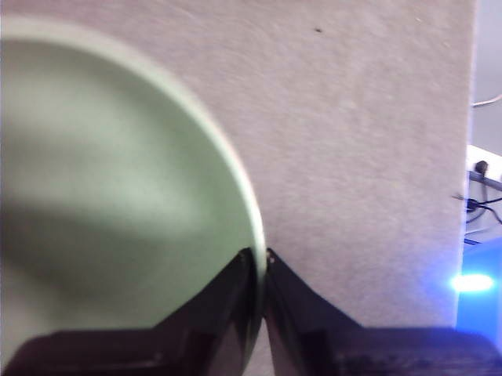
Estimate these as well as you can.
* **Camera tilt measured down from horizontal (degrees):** 75 deg
